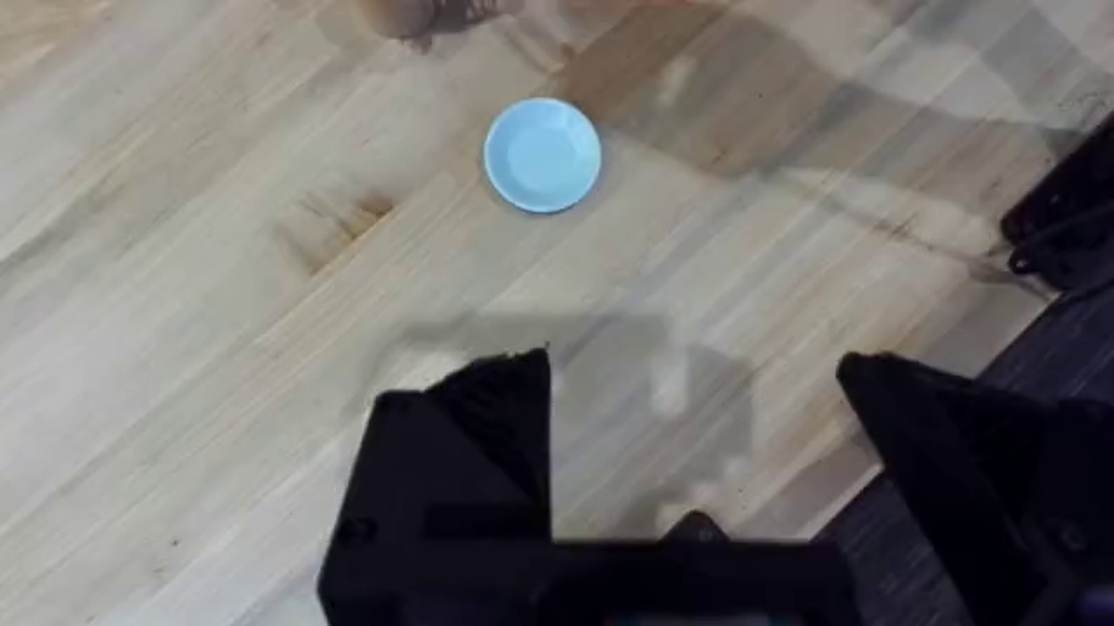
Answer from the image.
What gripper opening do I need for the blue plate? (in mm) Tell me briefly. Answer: Somewhere near 78mm.
